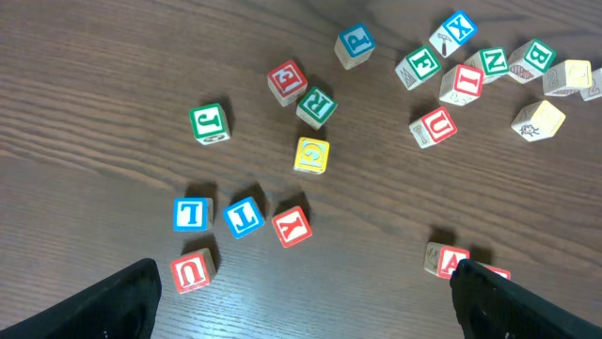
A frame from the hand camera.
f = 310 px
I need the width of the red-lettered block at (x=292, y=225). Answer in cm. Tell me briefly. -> I'd estimate 3.0cm.
